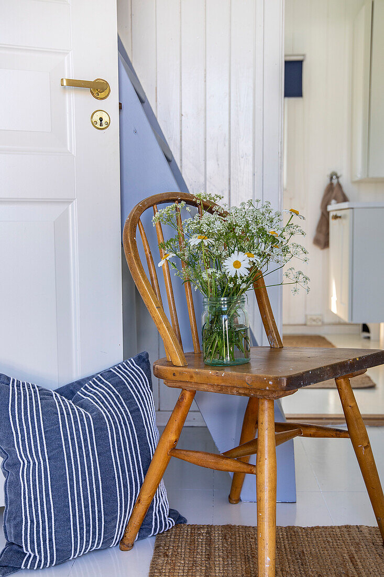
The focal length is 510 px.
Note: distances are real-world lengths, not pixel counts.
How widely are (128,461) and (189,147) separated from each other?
1.16 meters

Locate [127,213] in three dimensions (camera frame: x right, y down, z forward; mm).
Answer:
(-187, -218, 1480)

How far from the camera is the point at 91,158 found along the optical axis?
135cm

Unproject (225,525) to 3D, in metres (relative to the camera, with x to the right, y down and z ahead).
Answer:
(0.09, 0.62, 1.33)

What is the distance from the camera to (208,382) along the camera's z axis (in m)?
1.05

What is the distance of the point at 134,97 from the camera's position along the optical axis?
1423 mm

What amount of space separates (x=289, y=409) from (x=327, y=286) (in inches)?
78.5

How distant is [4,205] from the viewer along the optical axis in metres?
1.30

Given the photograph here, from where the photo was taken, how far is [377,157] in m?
3.82

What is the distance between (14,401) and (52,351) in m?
0.23

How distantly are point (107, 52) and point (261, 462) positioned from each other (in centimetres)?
109

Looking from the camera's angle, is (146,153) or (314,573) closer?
(314,573)

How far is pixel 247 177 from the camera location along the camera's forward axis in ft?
6.16

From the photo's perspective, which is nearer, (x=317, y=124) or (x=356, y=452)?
(x=356, y=452)

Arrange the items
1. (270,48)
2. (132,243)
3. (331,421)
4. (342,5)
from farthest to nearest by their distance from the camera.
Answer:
(342,5), (331,421), (270,48), (132,243)

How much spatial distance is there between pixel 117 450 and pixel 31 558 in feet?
0.96

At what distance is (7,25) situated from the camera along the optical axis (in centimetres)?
128

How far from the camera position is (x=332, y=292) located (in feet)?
11.9

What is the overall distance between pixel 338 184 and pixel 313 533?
328 cm

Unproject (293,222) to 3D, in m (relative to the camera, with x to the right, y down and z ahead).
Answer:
(0.70, -0.46, 3.52)

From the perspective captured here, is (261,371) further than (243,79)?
No

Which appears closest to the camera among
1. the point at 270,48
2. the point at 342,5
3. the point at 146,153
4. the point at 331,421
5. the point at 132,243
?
the point at 132,243

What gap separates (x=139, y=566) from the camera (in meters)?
1.16
